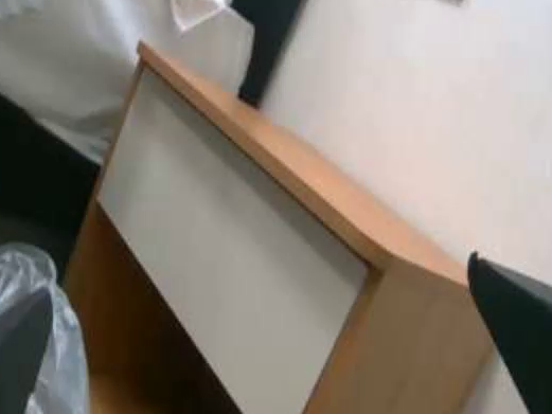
**please estimate depth for pixel (228, 159)
Answer in mm. A rough figure will do. Leave out the unit.**
554

**please estimate depth for the table at (306, 182)
Answer in mm. A rough figure will do. Leave out the unit.**
470

**please estimate depth for pixel (130, 149)
Answer in mm. A rough figure will do. Leave out the unit.**
661

**please estimate depth for pixel (223, 234)
Answer in mm. A rough figure will do. Leave out the unit.**
553

